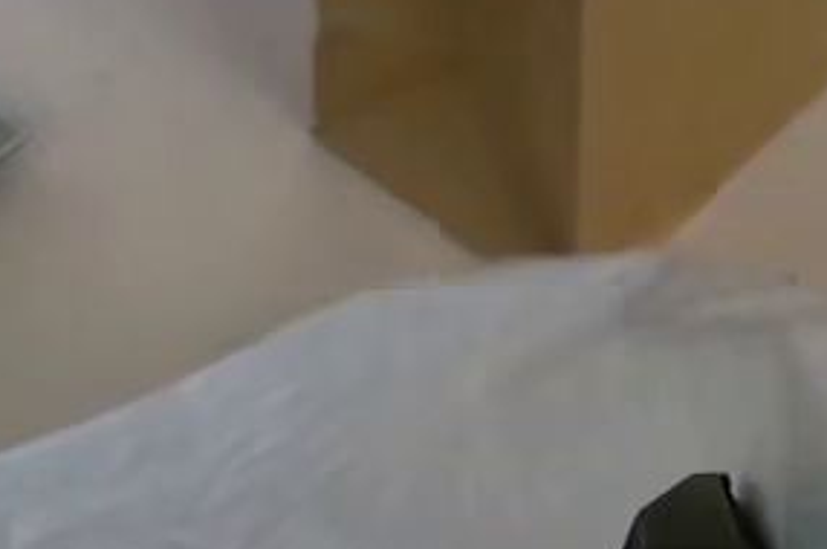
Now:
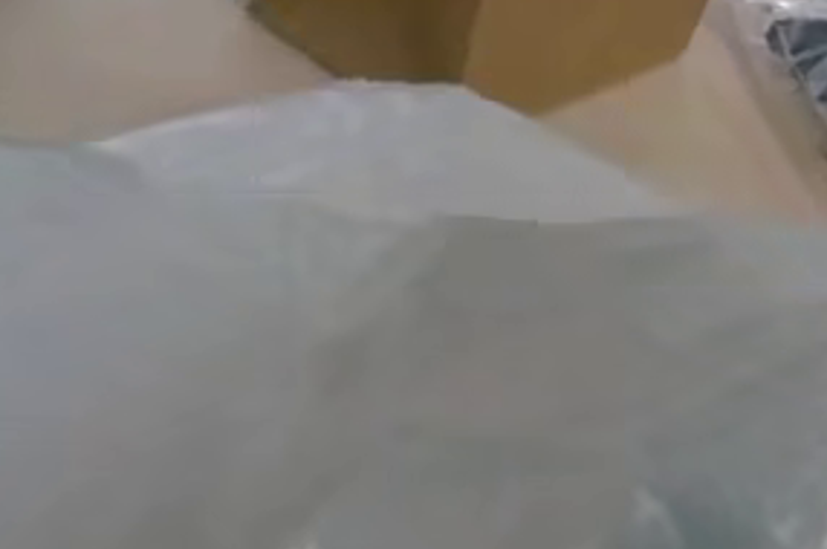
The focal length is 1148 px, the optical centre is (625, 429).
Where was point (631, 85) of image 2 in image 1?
out of view
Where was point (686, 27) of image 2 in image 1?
out of view
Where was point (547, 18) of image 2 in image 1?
[689, 104]
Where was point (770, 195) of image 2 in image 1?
out of view
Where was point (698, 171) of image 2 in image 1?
out of view
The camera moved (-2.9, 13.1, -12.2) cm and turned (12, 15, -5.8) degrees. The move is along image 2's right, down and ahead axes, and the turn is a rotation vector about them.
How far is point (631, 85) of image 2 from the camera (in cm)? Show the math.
Match in image 1: out of view, so can't triangulate
Depth ≈ 53.2 cm
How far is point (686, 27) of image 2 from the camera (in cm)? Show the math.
Match in image 1: out of view, so can't triangulate
Depth ≈ 55.0 cm
